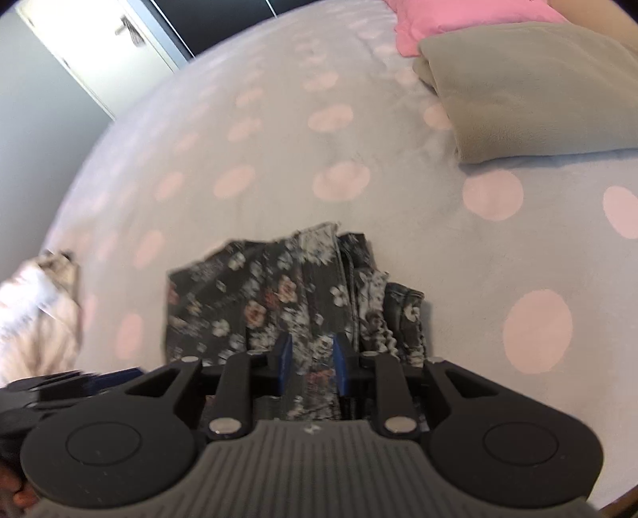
Work out how far the spot at (276, 368) is from the camera's viewpoint. Measure in centimeters. A rough figure will do.
9 cm
What's the distance to the spot at (377, 19) from the camera position (centimeters)? A rough figure will do.
61 cm
Tell me how far into the scene the spot at (280, 155) sits, measured from the camera. Measure in centimeters. A rough figure will do.
41 cm
